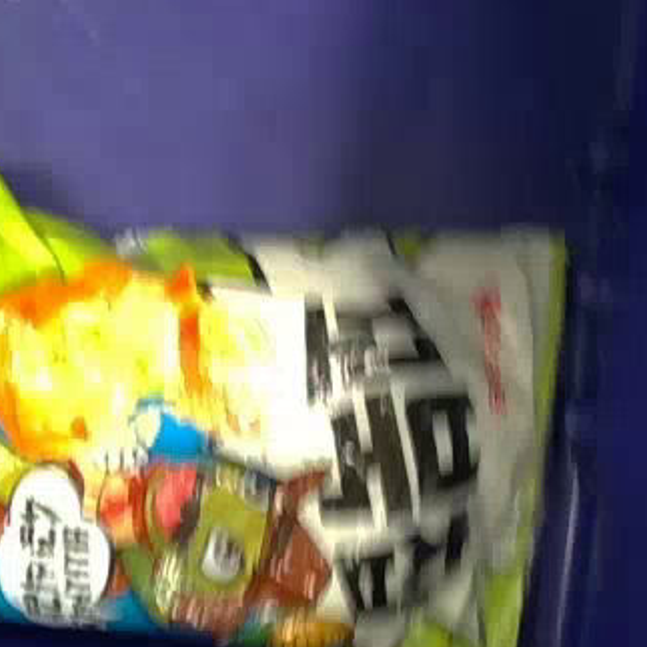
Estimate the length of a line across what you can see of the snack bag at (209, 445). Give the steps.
Physical size ~ 13.3 cm
Edges: (183, 633), (239, 237)
Size in the image = sqrt((239 - 183)**2 + (633 - 237)**2) = 400 px
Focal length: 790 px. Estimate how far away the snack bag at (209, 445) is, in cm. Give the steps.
Depth = focal length * physical size / size in the image = 790 * 13.3 / 400 = 26.3 cm
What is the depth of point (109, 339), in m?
0.25
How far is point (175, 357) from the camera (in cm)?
24.9
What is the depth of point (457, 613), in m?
0.27
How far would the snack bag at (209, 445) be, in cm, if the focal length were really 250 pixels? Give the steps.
Depth = focal length * physical size / size in the image = 250 * 13.3 / 400 = 8.3 cm
